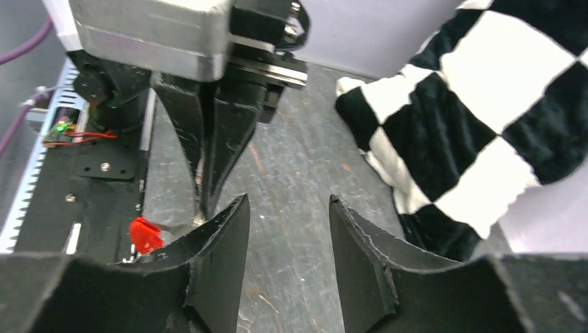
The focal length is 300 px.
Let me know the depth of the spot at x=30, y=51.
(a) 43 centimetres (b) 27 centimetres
a
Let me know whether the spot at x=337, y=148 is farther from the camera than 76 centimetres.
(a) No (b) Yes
a
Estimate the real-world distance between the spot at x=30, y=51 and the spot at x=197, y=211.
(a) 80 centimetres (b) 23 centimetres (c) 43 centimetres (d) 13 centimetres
c
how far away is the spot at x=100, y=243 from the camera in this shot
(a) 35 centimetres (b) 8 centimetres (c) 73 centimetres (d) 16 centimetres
a
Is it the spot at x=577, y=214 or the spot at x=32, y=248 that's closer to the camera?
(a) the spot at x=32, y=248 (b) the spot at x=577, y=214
a
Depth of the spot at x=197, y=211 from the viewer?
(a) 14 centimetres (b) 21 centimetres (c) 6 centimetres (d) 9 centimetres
b
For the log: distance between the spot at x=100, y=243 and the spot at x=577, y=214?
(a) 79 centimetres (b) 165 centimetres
a
